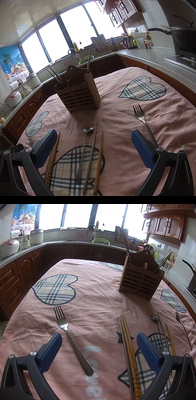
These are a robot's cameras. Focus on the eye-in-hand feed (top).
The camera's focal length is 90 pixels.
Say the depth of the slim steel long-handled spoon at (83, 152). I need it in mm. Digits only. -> 196
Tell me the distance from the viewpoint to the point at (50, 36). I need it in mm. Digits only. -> 1596
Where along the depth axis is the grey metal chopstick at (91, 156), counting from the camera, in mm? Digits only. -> 181
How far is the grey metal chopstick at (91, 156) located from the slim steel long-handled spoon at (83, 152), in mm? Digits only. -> 25
